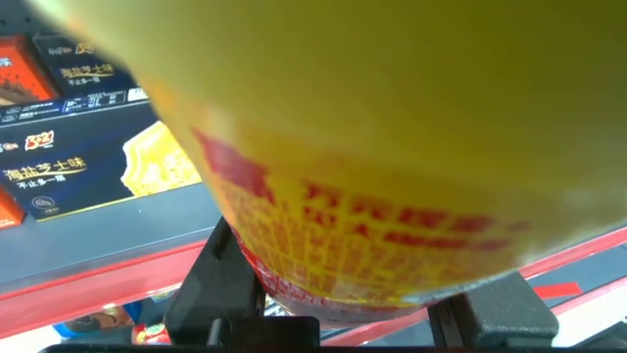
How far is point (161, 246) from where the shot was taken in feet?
0.95

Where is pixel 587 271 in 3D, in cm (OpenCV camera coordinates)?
(97.7, 33.0, 114.6)

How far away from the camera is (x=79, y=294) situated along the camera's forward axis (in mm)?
274

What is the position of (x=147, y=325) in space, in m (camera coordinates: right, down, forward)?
(-0.281, 0.248, 0.544)

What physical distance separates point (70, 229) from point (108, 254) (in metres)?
0.05

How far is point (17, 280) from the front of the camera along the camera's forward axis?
263 millimetres

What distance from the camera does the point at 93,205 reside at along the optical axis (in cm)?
31.1

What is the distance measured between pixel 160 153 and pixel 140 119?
0.126ft

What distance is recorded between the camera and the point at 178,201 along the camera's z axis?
1.070ft

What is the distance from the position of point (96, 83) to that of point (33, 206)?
187 millimetres

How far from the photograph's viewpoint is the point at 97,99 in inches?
10.50

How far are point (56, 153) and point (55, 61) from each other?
183mm

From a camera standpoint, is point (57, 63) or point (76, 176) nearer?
point (76, 176)

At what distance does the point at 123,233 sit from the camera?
296 mm

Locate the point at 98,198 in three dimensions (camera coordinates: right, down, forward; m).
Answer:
(-0.206, 0.019, 0.308)

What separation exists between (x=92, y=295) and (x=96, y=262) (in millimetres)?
29

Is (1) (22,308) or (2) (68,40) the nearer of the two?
(1) (22,308)

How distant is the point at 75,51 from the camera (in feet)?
1.24

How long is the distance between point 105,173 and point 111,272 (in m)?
0.09

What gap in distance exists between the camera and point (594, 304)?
106.1 centimetres
